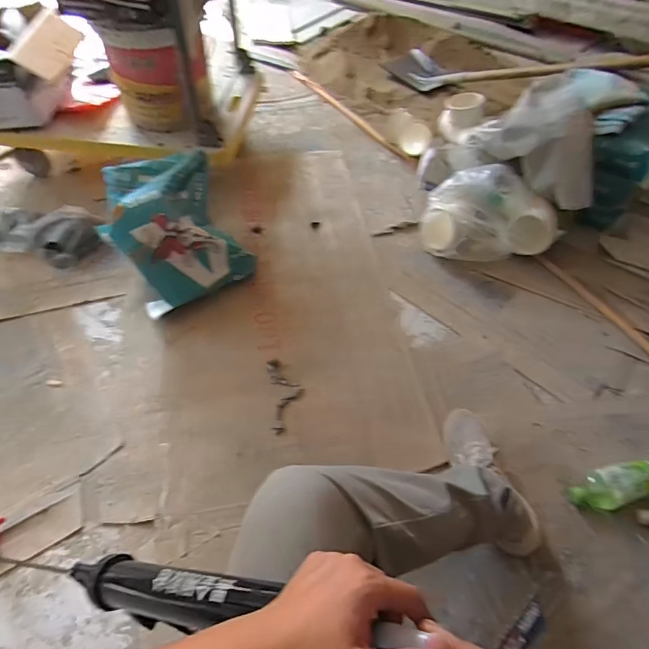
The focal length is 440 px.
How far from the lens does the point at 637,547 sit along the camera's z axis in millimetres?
851

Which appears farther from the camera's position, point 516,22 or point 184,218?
point 516,22

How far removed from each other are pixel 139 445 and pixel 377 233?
851 mm

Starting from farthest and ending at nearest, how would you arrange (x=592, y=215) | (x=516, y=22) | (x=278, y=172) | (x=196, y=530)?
1. (x=516, y=22)
2. (x=278, y=172)
3. (x=592, y=215)
4. (x=196, y=530)

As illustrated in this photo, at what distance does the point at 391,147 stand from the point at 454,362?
0.872 m

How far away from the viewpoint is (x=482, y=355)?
3.476ft

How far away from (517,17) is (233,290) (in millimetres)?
2086

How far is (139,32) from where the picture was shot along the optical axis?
3.480 feet

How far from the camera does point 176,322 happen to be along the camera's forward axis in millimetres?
1123

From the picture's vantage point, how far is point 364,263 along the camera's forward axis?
123.5 cm

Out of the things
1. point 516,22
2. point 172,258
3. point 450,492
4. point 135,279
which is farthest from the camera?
point 516,22

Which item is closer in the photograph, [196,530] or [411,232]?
[196,530]

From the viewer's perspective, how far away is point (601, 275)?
1.182 meters

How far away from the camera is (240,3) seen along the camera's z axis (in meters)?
2.285

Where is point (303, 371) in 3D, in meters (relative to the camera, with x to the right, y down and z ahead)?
(-0.052, 0.114, 1.052)

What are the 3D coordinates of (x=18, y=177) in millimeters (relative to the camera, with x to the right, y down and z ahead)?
(-1028, -495, 1471)

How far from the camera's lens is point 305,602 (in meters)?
0.324

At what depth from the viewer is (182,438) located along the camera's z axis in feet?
3.071

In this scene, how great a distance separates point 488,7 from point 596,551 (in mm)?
2478

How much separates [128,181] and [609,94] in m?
1.258

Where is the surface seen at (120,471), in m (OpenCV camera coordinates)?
(-0.419, 0.302, 0.898)

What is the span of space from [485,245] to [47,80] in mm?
1338

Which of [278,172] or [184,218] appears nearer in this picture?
[184,218]
